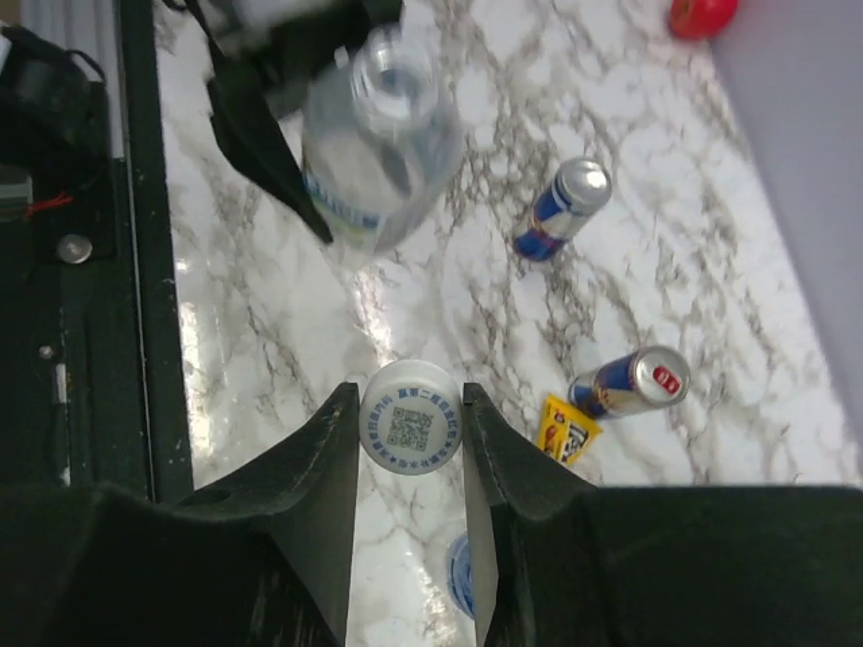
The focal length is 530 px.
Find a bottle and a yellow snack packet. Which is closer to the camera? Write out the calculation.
Bottle: pixel (382, 127), depth ~ 19.9 cm
Yellow snack packet: pixel (568, 430), depth ~ 51.4 cm
Depths: 19.9 < 51.4
Closer: bottle
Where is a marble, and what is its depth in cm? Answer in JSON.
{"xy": [681, 266], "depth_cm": 62.1}
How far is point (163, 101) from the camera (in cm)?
56.6
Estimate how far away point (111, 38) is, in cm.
57.6
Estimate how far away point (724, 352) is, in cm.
60.1
